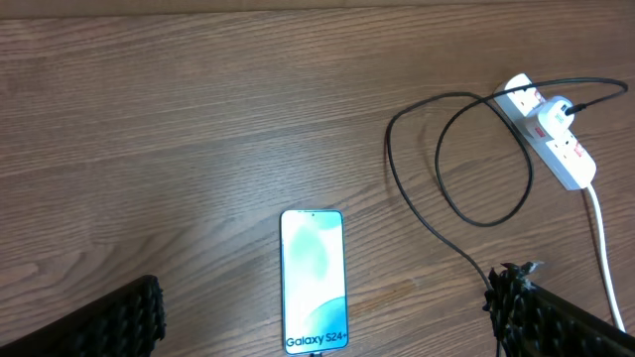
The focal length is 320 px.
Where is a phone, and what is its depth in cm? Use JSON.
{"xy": [312, 228], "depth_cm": 38.0}
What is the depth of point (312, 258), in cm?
37.5
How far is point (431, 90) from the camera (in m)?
0.48
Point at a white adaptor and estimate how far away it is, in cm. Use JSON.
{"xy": [539, 119], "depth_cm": 46.1}
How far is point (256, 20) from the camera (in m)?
0.42
